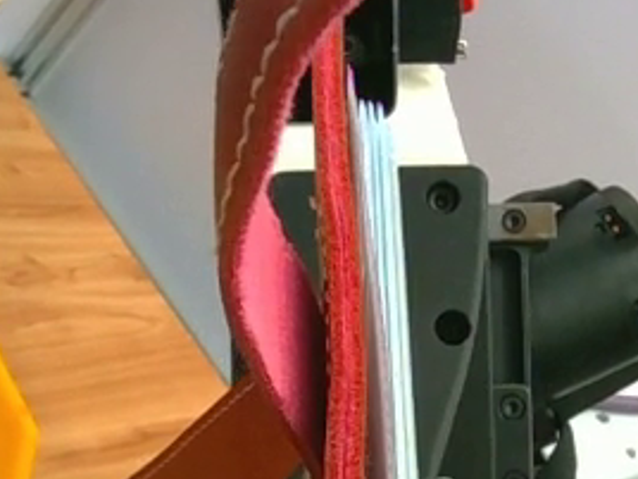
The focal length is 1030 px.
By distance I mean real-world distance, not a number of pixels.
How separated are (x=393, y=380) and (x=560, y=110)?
2.716 ft

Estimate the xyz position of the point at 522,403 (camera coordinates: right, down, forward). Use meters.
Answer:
(0.049, 0.040, 0.242)

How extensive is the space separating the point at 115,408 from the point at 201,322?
0.874 feet

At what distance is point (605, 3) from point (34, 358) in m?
0.551

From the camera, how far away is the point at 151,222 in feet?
3.632

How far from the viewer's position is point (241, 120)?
0.355 ft

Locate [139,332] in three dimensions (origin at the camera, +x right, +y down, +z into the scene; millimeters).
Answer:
(-158, 84, 922)

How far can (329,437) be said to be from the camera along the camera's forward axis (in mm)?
103

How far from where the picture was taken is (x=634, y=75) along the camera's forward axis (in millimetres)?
870

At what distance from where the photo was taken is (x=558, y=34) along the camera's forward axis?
901 mm

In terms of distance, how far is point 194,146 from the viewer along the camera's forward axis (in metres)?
1.083

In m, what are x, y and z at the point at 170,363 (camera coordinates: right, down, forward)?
(-0.131, 0.112, 0.922)

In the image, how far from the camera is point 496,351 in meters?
0.250

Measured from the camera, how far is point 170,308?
0.988m

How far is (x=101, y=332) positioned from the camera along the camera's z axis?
0.879 m
